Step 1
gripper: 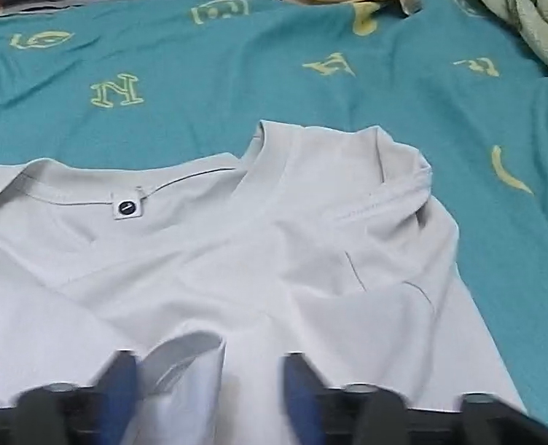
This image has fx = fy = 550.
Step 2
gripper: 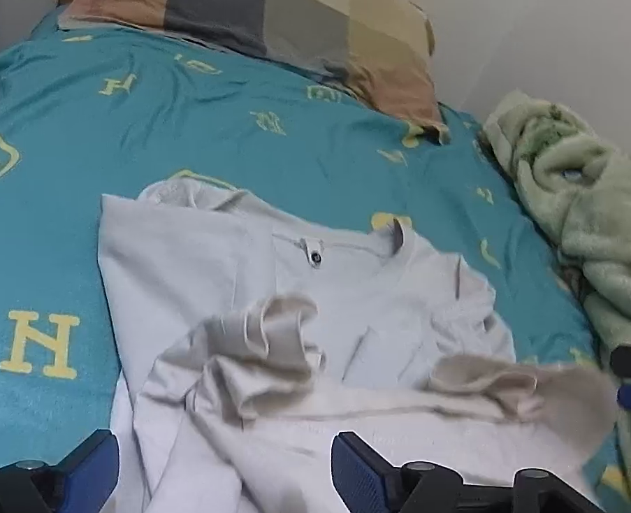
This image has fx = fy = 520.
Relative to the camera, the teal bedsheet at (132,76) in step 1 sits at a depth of 447mm.
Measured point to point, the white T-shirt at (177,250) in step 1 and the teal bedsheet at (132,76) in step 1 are 249mm apart.
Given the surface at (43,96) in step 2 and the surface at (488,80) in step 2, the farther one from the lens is the surface at (488,80) in step 2.
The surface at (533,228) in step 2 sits 852mm from the camera.
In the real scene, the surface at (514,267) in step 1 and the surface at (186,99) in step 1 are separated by 274mm, point to point.
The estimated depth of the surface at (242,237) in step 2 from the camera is 362mm.
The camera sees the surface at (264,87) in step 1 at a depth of 447mm.
